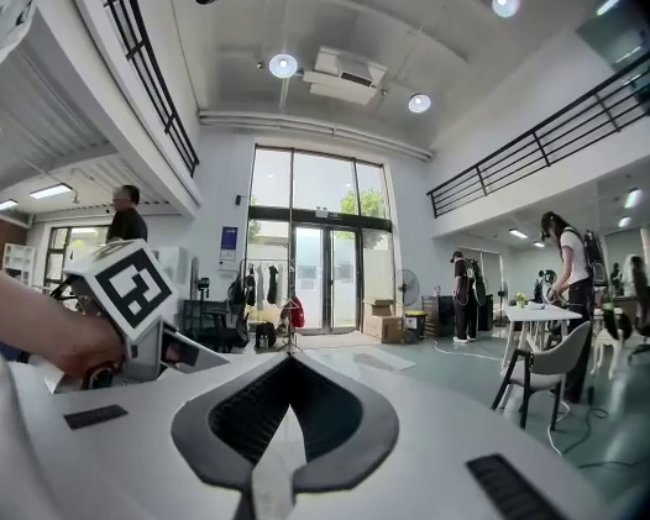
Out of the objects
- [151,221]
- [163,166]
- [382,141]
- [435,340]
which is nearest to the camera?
[163,166]

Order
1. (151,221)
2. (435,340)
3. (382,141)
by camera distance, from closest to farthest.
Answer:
(151,221)
(435,340)
(382,141)

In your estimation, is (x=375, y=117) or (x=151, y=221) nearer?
(x=151, y=221)

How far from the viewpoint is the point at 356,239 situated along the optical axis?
12.350 feet

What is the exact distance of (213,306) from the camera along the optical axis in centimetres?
246.0

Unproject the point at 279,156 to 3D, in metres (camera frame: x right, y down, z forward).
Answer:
(-0.873, -2.160, 3.485)

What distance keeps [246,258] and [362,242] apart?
225.9cm

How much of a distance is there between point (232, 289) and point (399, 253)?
3.174m

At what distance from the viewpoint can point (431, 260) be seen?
3.960m

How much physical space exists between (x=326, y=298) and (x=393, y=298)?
1.416 metres

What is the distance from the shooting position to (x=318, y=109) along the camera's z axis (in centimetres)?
343.8

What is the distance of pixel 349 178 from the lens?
3.921 meters

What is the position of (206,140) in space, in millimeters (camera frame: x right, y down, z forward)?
(-2205, -2388, 2809)

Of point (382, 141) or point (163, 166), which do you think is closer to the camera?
point (163, 166)

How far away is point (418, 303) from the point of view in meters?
3.617

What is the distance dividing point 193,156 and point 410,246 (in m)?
4.492

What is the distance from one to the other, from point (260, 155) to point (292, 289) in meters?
2.772

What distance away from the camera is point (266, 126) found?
3.022m

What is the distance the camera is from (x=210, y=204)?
2.724m

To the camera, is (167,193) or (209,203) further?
(209,203)

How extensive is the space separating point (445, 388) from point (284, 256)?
2856mm

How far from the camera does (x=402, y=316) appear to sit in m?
3.285

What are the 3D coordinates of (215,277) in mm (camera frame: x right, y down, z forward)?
(-1716, 275, 2611)
